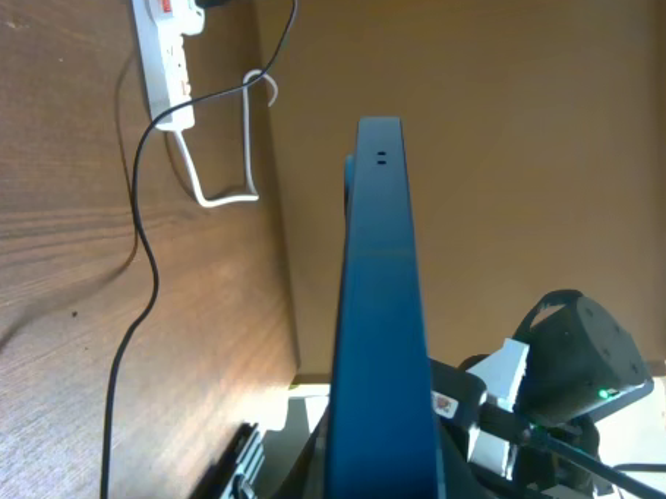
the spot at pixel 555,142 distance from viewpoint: 0.858 m
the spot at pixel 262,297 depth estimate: 0.851 m
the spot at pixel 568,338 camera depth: 0.246 m
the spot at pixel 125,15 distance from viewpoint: 0.504 m
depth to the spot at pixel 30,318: 0.359 m
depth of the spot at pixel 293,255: 1.008 m
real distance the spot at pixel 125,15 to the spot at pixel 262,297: 0.483 m
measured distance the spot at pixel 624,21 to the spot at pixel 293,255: 0.772 m
